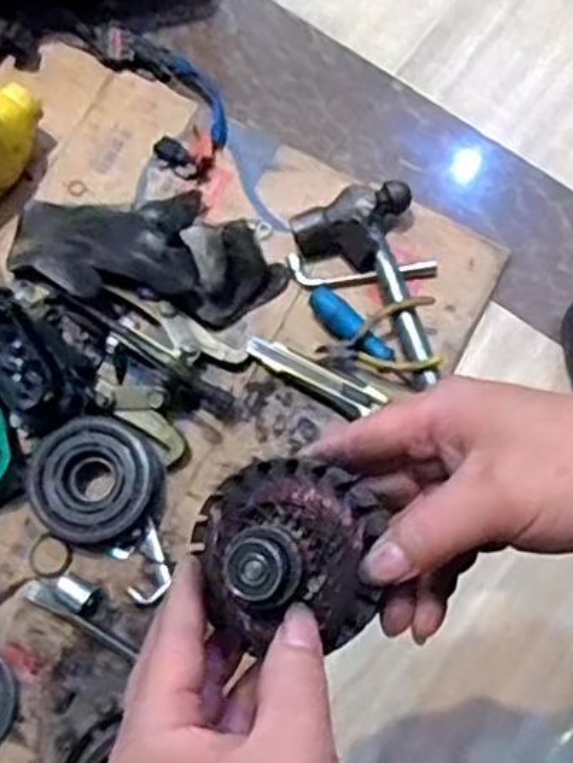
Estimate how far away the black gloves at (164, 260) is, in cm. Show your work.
Edge pixels: (17, 224), (287, 279)
Real span ≈ 26.3 cm
Span in pixels = √((287 − 17)² + (279 − 224)²) = 276 px
Focal length ≈ 830 px
Distance = focal length × real span ÷ span in pixels = 830 × 26.3 ÷ 276 = 79.1 cm
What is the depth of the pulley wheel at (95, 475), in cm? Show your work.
Edge pixels: (25, 483), (166, 483)
Real span ≈ 12.8 cm
Span in pixels = 166 − 25 = 141 px
Distance = focal length × real span ÷ span in pixels = 830 × 12.8 ÷ 141 = 75.3 cm
